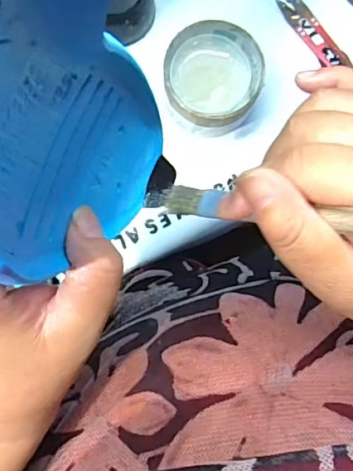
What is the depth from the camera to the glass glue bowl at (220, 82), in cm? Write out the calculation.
Opposite edges: (214, 20), (214, 131)
True size across the view ≈ 9.5 cm
Apparent size = 131 - 20 = 111 px
Focal length ≈ 500 px
Depth = focal length * true size / apparent size = 500 * 9.5 / 111 = 42.8 cm
